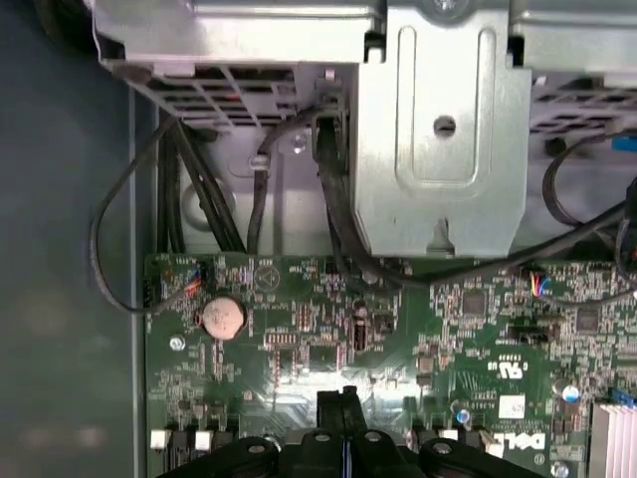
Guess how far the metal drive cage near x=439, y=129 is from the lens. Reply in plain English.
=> In this image, the depth of the metal drive cage near x=439, y=129 is roughly 109 mm.
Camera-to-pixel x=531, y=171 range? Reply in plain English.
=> Judging by eye, pixel x=531, y=171 is 204 mm from the camera.
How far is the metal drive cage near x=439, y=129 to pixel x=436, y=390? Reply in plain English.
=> distance from the metal drive cage near x=439, y=129 to pixel x=436, y=390 is roughly 140 mm
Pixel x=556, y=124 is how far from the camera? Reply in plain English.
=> The picture puts pixel x=556, y=124 at a depth of 174 mm.
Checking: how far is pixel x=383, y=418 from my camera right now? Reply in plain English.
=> Pixel x=383, y=418 sits 199 mm from the camera.
